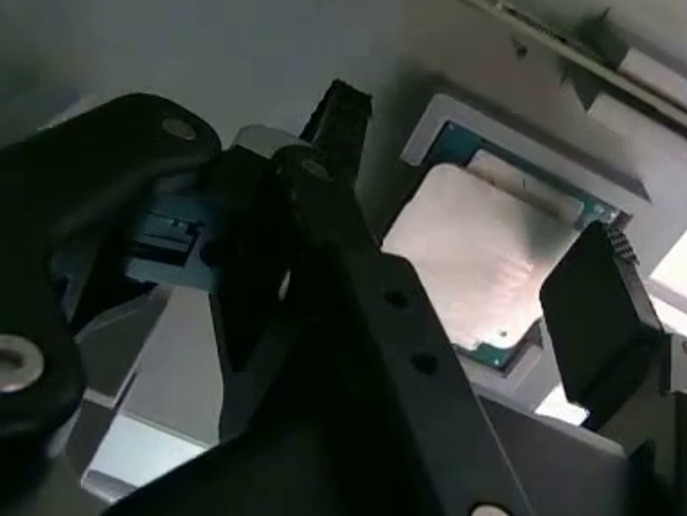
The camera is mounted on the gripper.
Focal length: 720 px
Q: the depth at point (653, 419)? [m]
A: 0.098 meters
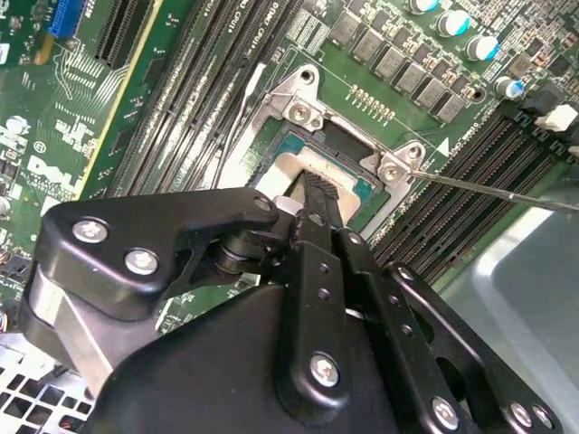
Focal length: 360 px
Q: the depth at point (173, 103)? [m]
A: 0.146 meters
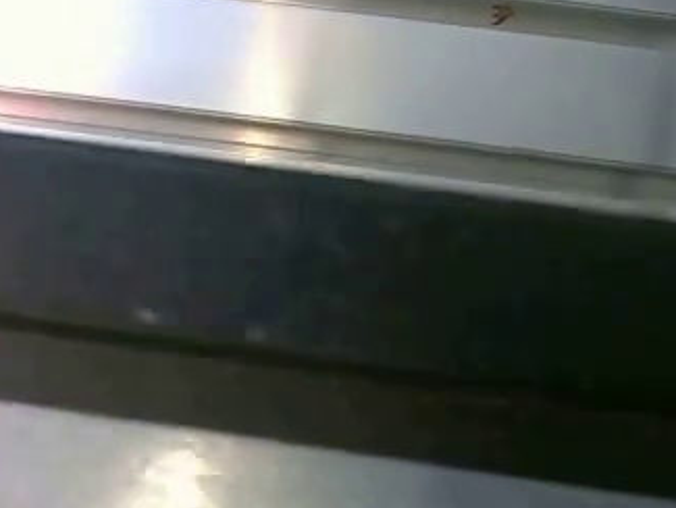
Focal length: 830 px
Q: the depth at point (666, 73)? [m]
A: 0.208 meters
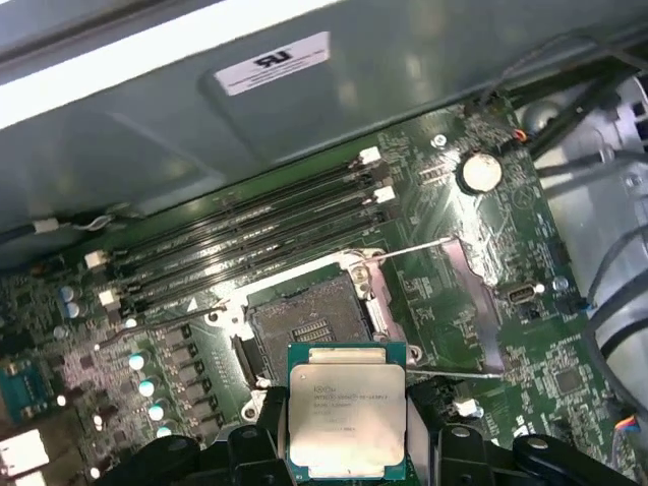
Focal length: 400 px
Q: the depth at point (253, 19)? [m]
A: 0.068 meters
